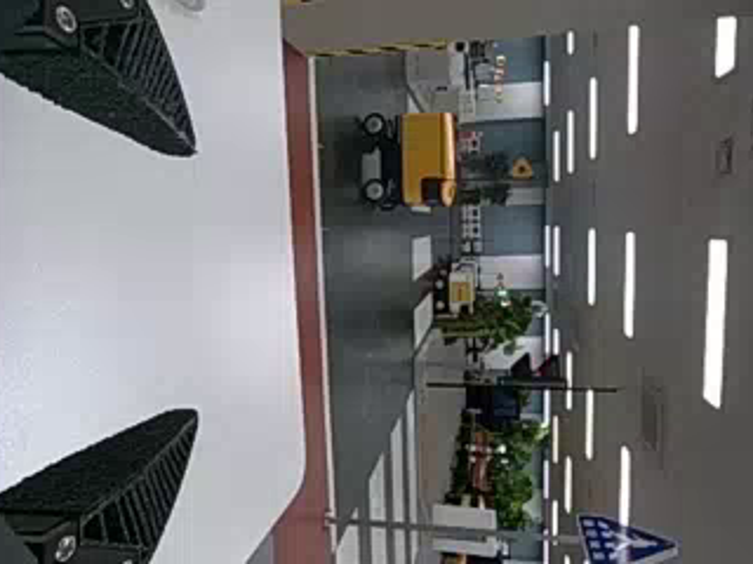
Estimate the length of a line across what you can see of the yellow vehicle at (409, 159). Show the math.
Actual span ≈ 73.4 cm
Edges: (409, 113), (409, 205)
Span in the image = 205 - 113 = 92 px
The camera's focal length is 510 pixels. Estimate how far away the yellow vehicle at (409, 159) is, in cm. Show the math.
Depth = focal length × actual span / span in the image = 510 × 73.4 / 92 = 406.9 cm
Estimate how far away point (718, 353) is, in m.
3.771
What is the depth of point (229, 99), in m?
0.488
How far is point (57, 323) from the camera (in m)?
0.304
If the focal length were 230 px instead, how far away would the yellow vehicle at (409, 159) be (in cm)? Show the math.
Depth = focal length × actual span / span in the image = 230 × 73.4 / 92 = 183.5 cm
